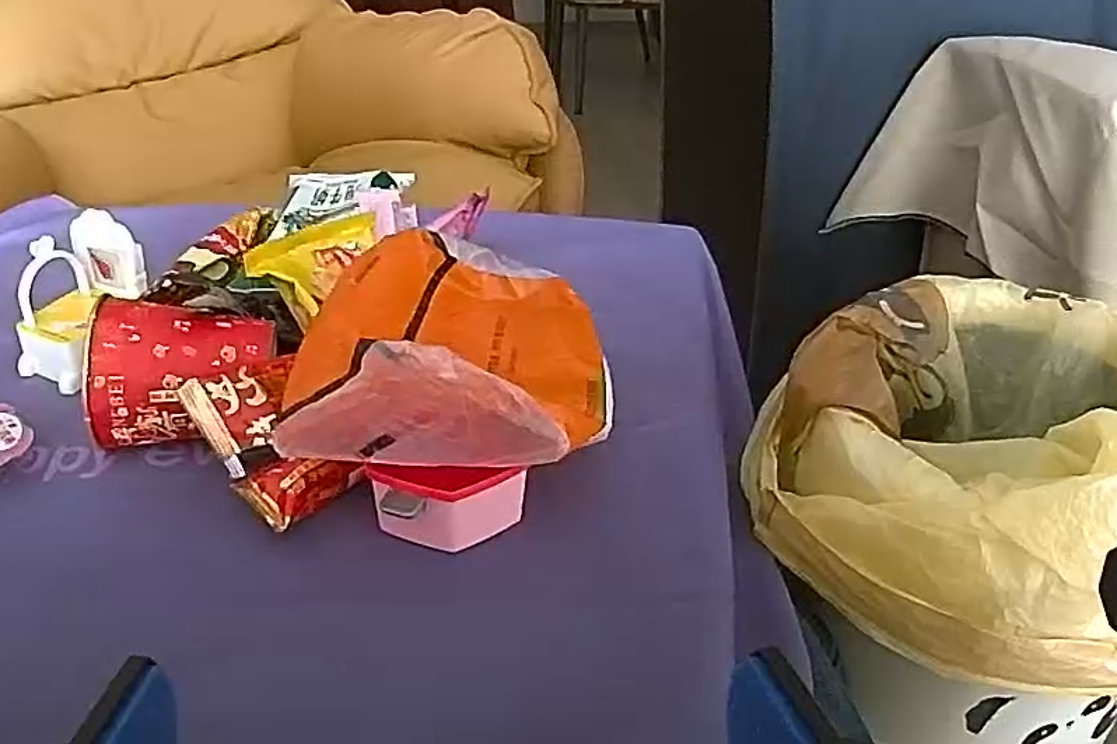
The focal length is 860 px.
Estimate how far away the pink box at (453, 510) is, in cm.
33.9
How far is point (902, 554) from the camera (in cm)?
31.0
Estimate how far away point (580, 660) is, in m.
0.287
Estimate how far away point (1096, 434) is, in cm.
27.9
